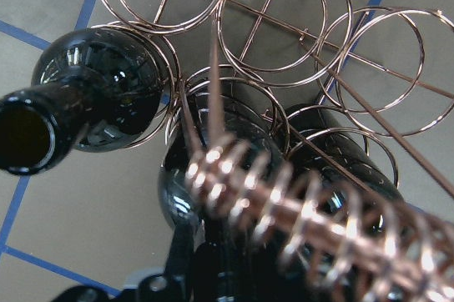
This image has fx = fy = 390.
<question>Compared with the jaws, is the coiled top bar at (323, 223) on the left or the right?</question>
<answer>Right for the coiled top bar at (323, 223).</answer>
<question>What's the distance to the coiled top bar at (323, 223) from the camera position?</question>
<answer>The camera is 0.109m from the coiled top bar at (323, 223).</answer>
